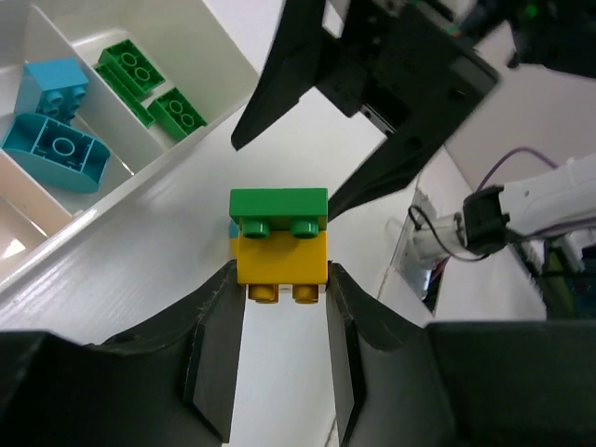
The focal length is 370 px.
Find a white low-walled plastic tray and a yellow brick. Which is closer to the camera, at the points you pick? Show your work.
White low-walled plastic tray: at (179, 34), depth ≈ 34.4 cm
Yellow brick: at (280, 258), depth ≈ 12.8 cm
Comparison: 12.8 < 34.4
Closer to the camera: yellow brick
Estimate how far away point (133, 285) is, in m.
0.301
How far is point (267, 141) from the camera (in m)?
0.455
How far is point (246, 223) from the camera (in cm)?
12.0
